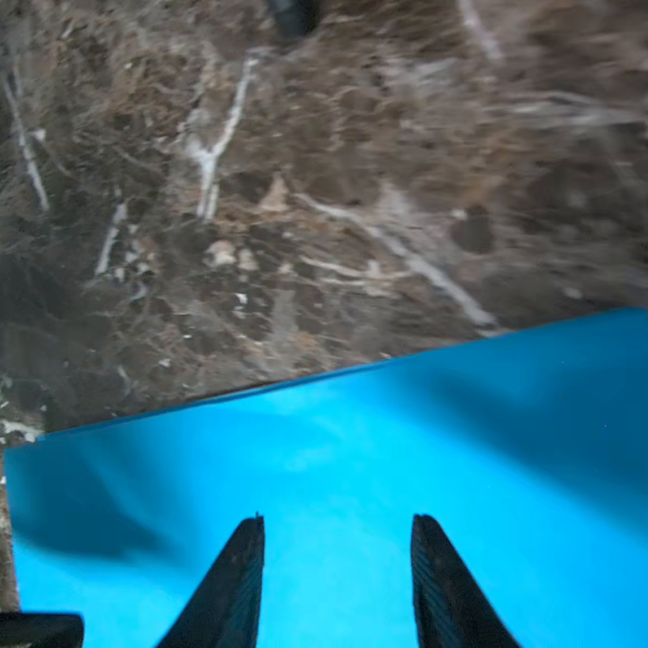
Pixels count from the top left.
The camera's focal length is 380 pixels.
### remaining end effector advance to the marble (meters)?
0.137 m.

### need to line up on the marble, how much each way
[meters]
0.107 m to the left / 0.048 m up.

### how far is the blue paper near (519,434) off the gripper centerline, left or right (meters)?
0.067 m to the right.

### From the camera, how far is the blue paper (meters)?
0.136 m.

